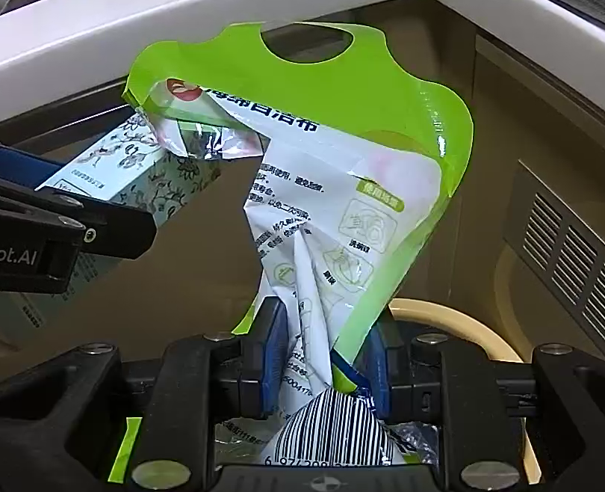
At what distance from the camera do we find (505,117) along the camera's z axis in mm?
378

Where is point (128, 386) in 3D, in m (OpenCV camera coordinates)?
(-0.029, 0.024, 0.089)

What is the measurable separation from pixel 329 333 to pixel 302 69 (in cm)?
8.8

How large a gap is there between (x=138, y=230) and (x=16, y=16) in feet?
0.964

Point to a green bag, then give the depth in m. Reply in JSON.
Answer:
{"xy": [333, 168], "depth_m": 0.147}

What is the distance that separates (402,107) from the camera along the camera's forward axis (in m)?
0.166

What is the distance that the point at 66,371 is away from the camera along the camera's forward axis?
8.4cm

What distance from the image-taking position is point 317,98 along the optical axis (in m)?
0.164

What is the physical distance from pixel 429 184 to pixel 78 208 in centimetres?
10.1

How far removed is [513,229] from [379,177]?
31.2 centimetres

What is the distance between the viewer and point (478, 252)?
500 millimetres

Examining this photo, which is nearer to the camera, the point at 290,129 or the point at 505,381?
the point at 505,381

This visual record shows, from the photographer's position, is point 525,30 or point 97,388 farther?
point 525,30

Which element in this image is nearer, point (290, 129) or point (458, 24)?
point (290, 129)

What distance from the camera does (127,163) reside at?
0.207 m

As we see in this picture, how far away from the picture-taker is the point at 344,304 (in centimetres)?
13.4

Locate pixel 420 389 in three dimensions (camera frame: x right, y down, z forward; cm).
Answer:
(2.0, 2.5, 9.2)

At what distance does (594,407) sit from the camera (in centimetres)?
7.0
